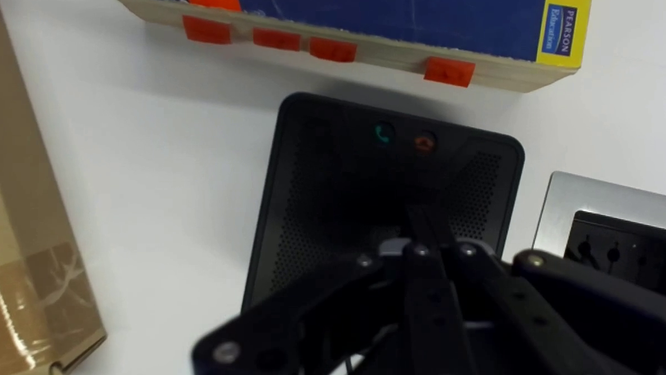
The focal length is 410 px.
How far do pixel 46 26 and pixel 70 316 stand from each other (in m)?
0.174

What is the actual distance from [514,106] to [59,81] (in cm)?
28.6

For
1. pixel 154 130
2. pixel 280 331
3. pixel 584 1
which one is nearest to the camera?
pixel 280 331

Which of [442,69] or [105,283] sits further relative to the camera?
[105,283]

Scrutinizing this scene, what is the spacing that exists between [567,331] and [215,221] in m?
0.222

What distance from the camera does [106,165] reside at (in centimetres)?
26.2

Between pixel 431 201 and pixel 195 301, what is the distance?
0.171 metres

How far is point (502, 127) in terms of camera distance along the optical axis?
26.4 cm

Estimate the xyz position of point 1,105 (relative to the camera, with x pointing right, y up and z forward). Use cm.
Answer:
(-18.3, 4.5, 23.3)

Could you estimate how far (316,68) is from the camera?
25.8 cm

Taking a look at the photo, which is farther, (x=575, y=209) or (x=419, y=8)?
(x=575, y=209)

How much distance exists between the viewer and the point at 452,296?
3.79 inches

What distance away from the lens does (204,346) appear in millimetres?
88

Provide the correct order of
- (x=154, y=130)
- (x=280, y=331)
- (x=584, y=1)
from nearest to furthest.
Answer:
1. (x=280, y=331)
2. (x=584, y=1)
3. (x=154, y=130)

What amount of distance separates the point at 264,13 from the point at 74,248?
188mm

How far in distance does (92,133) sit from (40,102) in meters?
0.035

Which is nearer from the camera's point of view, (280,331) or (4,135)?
(280,331)

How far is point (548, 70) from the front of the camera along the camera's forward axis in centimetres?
21.6

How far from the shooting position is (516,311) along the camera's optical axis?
90 millimetres

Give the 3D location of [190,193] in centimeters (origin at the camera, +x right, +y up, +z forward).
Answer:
(-9.1, -0.4, 26.5)

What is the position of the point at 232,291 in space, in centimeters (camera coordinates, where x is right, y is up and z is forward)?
(-6.6, -6.8, 27.1)

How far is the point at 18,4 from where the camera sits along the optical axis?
25.0 cm

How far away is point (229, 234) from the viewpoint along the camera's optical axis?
268 mm
